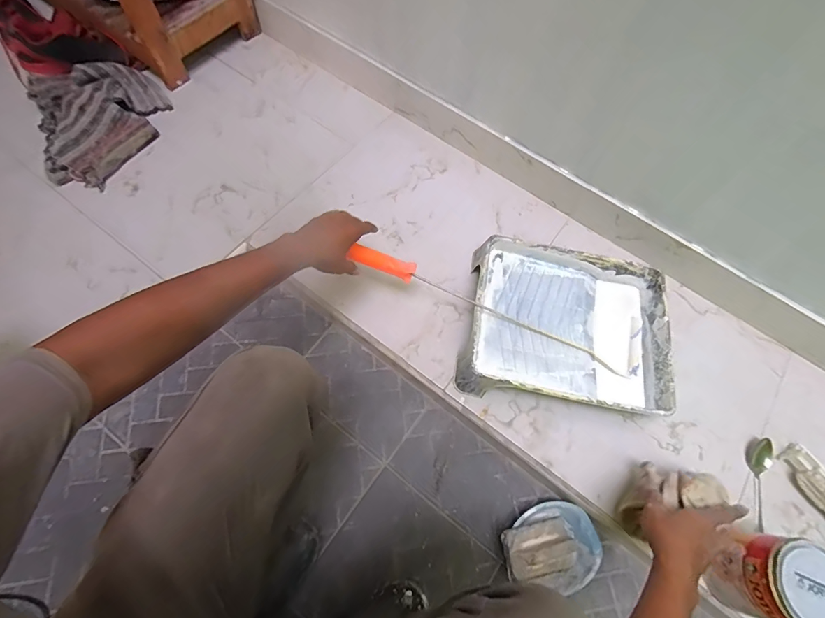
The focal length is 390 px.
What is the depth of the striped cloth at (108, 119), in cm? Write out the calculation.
Edges: (29, 99), (169, 99)
Physical span ≈ 31.3 cm
Apparent span = 169 - 29 = 140 px
Depth = focal length · physical span / apparent span = 390 · 31.3 / 140 = 87.2 cm
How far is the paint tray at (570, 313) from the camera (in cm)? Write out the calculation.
Edges: (455, 365), (673, 365)
Physical span ≈ 40.2 cm
Apparent span = 673 - 455 = 218 px
Depth = focal length · physical span / apparent span = 390 · 40.2 / 218 = 71.9 cm
